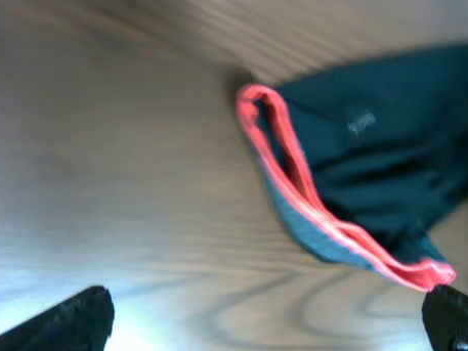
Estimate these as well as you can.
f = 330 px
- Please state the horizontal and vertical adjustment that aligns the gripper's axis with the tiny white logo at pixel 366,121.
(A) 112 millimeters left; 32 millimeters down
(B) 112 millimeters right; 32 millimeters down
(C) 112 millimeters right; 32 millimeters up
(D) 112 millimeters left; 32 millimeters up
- B
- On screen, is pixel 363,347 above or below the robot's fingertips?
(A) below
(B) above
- A
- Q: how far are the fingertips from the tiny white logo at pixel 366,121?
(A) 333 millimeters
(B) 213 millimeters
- A
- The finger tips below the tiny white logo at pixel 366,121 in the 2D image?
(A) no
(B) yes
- B
